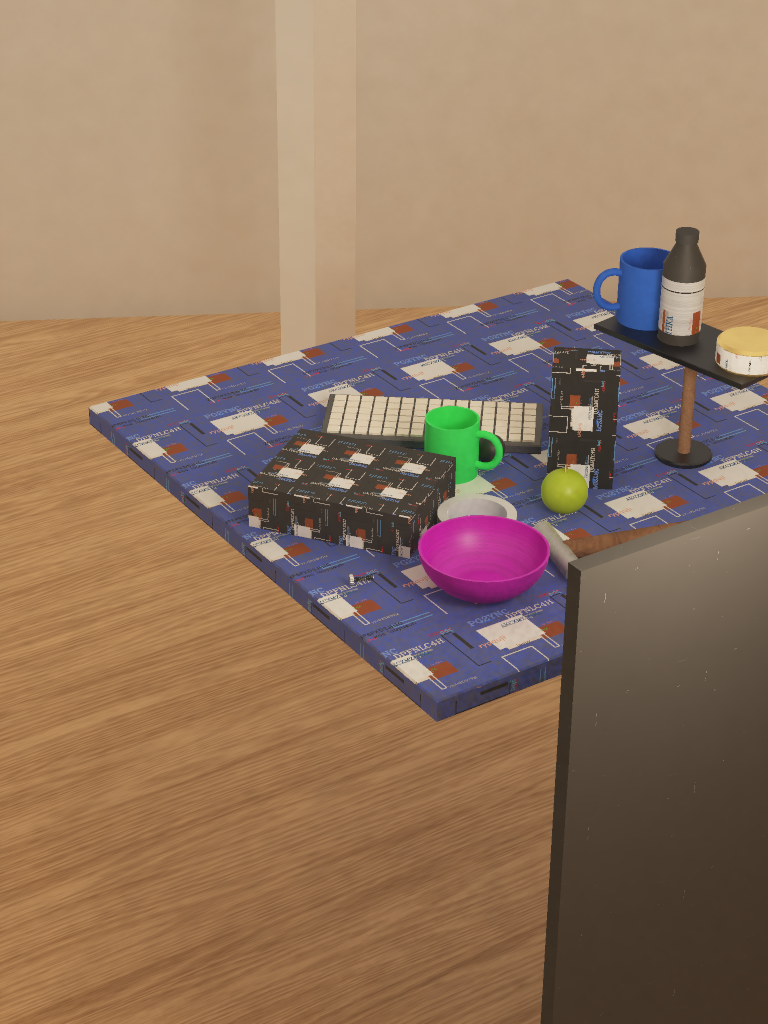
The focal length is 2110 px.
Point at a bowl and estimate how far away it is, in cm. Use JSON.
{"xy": [483, 557], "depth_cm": 259.6}
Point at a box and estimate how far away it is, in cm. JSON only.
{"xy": [352, 492], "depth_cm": 263.7}
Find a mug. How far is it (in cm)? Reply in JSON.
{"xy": [459, 440], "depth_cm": 274.9}
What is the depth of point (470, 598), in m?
2.489
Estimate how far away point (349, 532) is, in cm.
262.7
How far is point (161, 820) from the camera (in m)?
3.312
